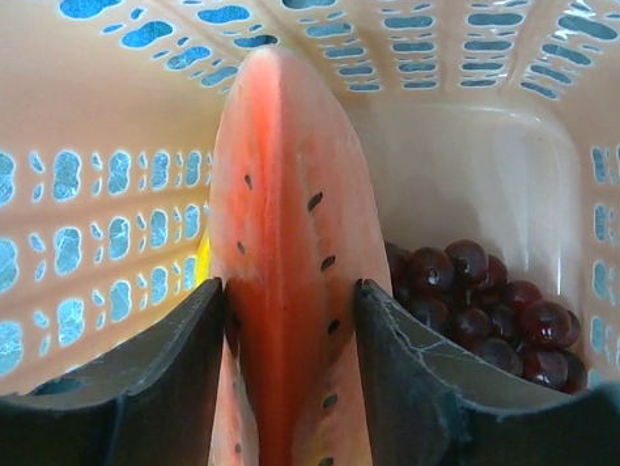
Query: Depth reading at the surface at x=147, y=193, in centimeters?
Result: Approximately 18cm.
Query: Would you say the surface at x=506, y=37 or the surface at x=487, y=278 is farther from the camera?
Result: The surface at x=487, y=278.
Query: Measure the surface at x=487, y=278 to the surface at x=326, y=346, straight line. (in centimeters)
Result: Approximately 10cm.
Query: How much farther from the viewer is the surface at x=396, y=258 than the surface at x=326, y=346, in centimeters?
Result: Approximately 8cm.
